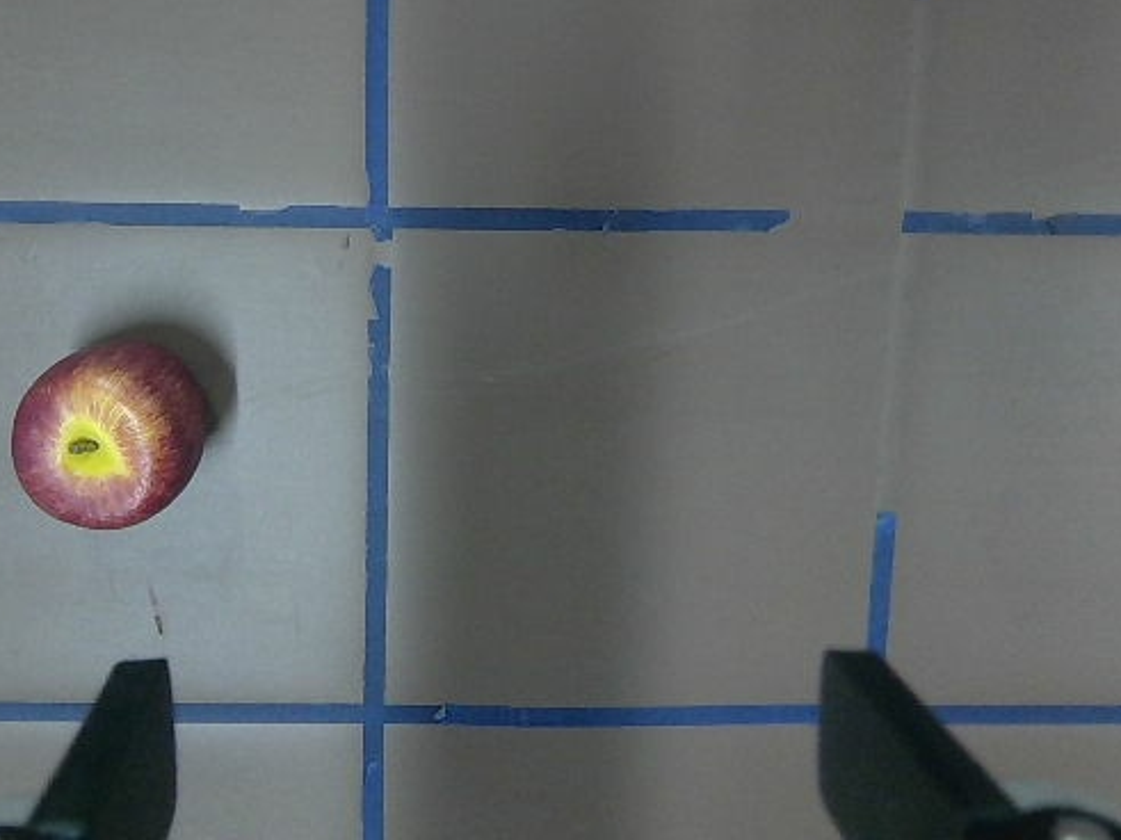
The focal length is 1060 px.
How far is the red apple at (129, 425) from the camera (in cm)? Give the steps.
True span: about 8.1 cm
Edges: (19, 481), (201, 390)
Apparent span = sqrt((201 - 19)^2 + (481 - 390)^2) = 203 px
Depth = focal length * true span / apparent span = 1060 * 8.1 / 203 = 42.3 cm
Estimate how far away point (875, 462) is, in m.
0.493
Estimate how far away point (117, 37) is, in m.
0.463
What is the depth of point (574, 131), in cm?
47.1
